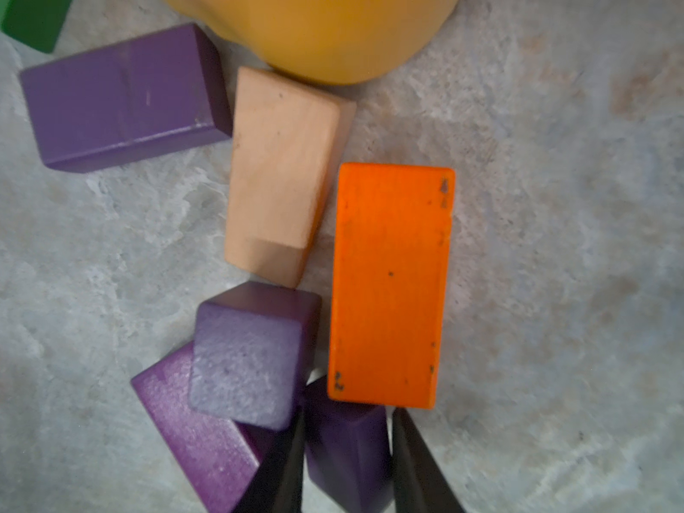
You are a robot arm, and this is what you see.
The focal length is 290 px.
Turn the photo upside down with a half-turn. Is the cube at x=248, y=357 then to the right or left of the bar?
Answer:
left
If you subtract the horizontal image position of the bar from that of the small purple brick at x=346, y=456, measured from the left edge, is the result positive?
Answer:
yes
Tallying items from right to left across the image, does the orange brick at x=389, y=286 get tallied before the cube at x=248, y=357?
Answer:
yes
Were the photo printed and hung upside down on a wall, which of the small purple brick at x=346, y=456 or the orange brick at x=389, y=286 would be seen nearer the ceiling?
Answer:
the small purple brick
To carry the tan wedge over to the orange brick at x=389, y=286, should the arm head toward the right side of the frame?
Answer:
yes
